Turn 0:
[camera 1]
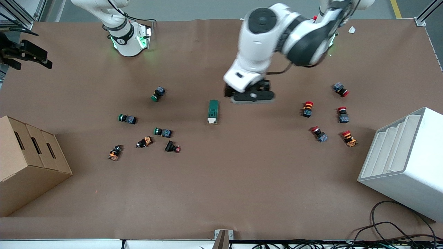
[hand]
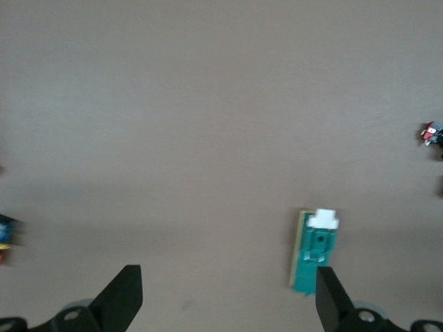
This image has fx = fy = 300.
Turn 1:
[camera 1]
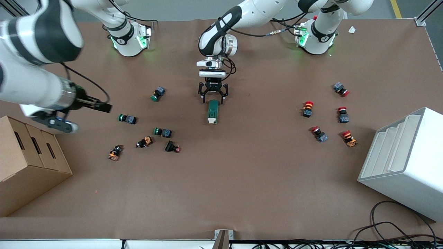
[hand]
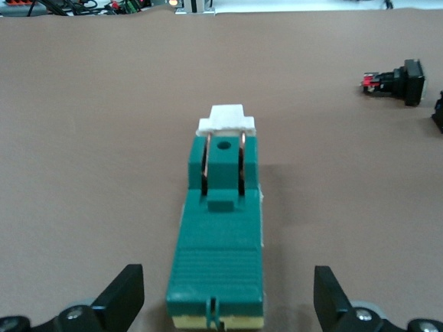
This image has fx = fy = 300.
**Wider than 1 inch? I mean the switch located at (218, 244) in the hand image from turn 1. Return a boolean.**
true

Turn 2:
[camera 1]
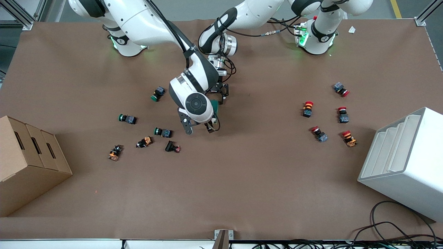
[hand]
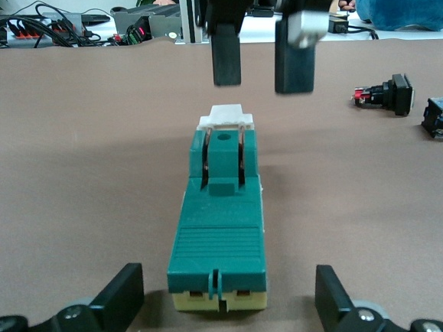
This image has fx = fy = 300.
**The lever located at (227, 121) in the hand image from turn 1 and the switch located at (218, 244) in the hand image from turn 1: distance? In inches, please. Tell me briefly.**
About 3.4 inches apart.

